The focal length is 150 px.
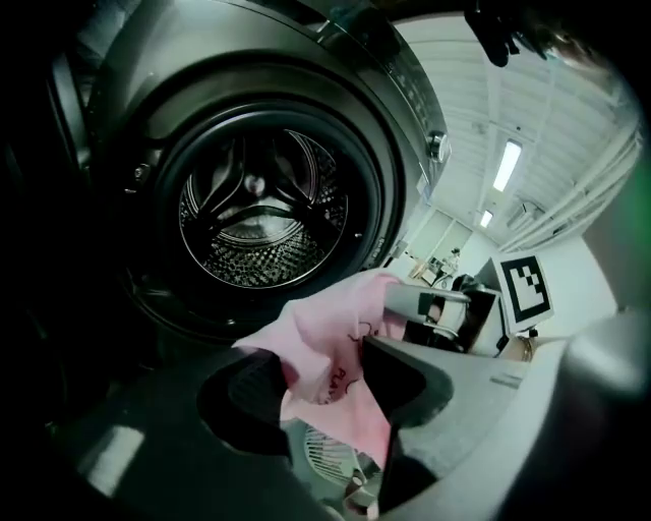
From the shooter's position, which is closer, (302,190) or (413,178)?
(413,178)

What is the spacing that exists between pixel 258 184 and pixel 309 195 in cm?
21.3

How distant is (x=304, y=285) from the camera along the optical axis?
1.213ft

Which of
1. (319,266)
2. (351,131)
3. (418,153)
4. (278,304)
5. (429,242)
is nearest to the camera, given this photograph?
(351,131)

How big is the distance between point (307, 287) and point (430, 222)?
5.702 meters

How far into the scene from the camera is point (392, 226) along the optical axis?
0.304 meters

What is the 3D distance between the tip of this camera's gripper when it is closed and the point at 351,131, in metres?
0.225

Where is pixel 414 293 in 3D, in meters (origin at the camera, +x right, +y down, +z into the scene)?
(0.074, 0.026, 0.118)

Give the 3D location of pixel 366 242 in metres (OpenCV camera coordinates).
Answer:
(0.082, -0.042, 0.306)

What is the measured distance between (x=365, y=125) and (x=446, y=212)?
595.5 cm

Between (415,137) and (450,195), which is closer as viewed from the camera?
(415,137)

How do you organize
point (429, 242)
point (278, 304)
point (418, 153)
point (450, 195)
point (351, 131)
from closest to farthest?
point (351, 131) → point (418, 153) → point (278, 304) → point (450, 195) → point (429, 242)

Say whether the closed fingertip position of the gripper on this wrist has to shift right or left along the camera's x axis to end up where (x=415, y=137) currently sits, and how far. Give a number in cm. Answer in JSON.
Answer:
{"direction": "right", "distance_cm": 13.4}

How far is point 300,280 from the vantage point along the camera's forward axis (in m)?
0.383

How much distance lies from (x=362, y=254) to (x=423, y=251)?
5.278 metres

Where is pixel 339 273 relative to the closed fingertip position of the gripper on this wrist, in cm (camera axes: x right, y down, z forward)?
(2.1, -3.1, 23.0)

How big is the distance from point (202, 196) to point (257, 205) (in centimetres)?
20.8

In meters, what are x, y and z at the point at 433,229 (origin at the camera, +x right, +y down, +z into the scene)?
(3.587, -1.125, 4.450)

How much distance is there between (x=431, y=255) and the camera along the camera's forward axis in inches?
173.39

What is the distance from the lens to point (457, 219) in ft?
13.305

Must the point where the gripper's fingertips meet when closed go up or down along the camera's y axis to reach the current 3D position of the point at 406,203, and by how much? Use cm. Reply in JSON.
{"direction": "up", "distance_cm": 16.9}

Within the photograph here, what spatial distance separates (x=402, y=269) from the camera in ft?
10.028

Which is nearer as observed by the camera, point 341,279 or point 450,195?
point 341,279

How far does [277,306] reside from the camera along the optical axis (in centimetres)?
31.8

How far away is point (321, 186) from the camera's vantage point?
0.588 metres

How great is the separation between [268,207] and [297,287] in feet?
1.299

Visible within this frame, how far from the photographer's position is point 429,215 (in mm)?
4582
